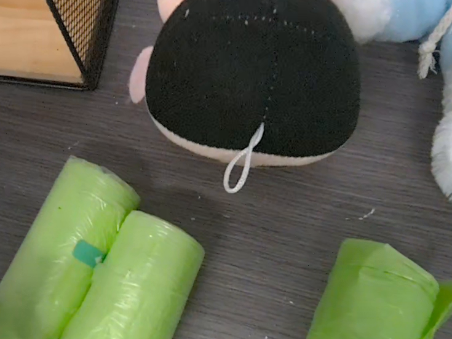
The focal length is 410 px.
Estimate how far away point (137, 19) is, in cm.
31.6
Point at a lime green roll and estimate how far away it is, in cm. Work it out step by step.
Pixel: (90, 201)
Edges: (18, 251), (88, 288)
Size in pixels = √((88 - 18)² + (288 - 251)²) = 79 px
True size ≈ 4.5 cm
Distance = focal length · true size / size in pixels = 410 · 4.5 / 79 = 23.4 cm
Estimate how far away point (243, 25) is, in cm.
18.8
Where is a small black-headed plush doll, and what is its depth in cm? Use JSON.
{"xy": [245, 75], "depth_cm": 19.0}
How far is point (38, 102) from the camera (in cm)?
30.4
